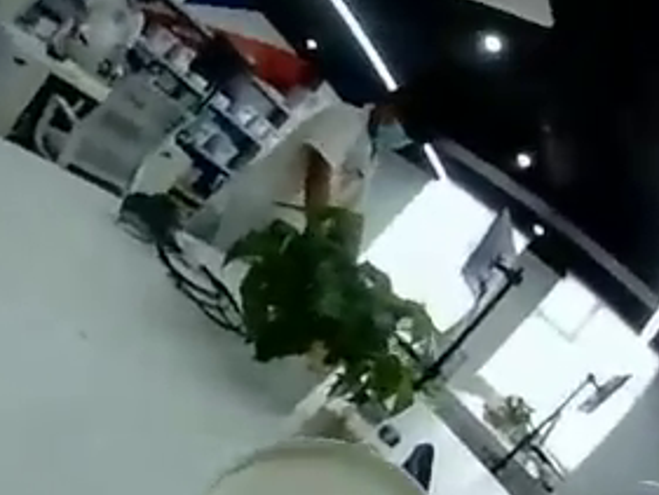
Input: Of the spot at (x=3, y=97) and the spot at (x=350, y=90), which is a longer way from the camera?
Output: The spot at (x=350, y=90).
Input: How far away does the spot at (x=486, y=83) sit from the point where this was shot in m? No need to be exact.
Output: Roughly 4.2m.
Input: The spot at (x=561, y=273) is how far from the camera in m? No need to be exact.
Output: Roughly 5.5m.
Input: Could you estimate how far the spot at (x=15, y=62) is from the camera in m? No need to be exact.
Output: Roughly 2.0m.
Input: How far does the camera sit from the spot at (x=573, y=148) in m? No need to be exact.
Output: Roughly 3.9m.
Input: Give an estimate of the distance between the spot at (x=486, y=83) and the spot at (x=350, y=90). (Unit: m) No need to be exact.
Output: Roughly 2.3m.
Input: Does the spot at (x=87, y=48) sit beyond the 5m mark from the camera? Write 1 for yes and 0 for no.
Output: 0
